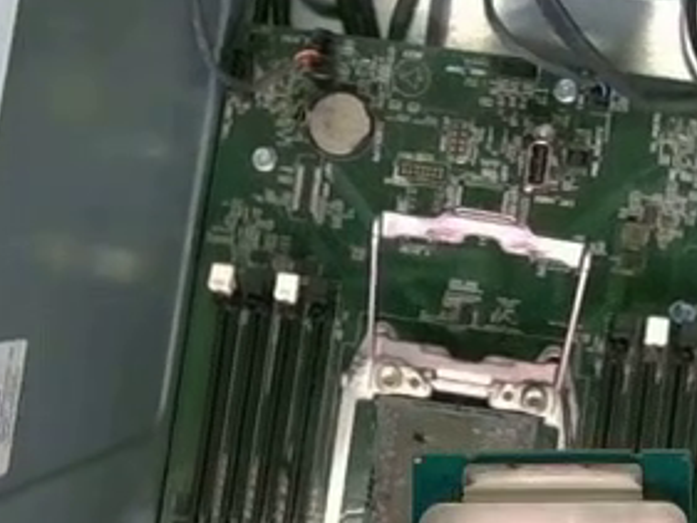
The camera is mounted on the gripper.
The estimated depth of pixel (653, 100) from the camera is 29.4 centimetres.
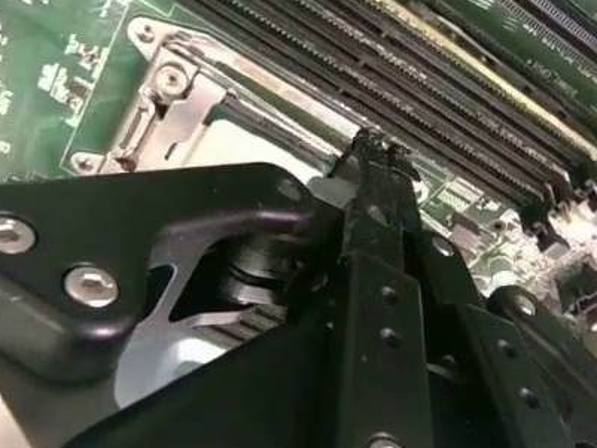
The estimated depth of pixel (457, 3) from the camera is 14.7 centimetres.
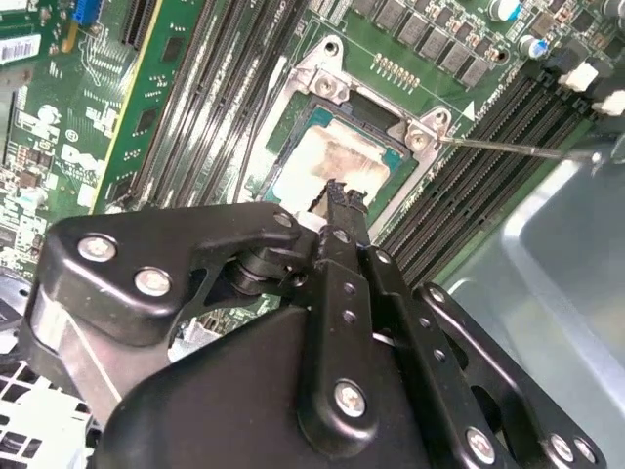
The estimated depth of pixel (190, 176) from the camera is 18.0 centimetres.
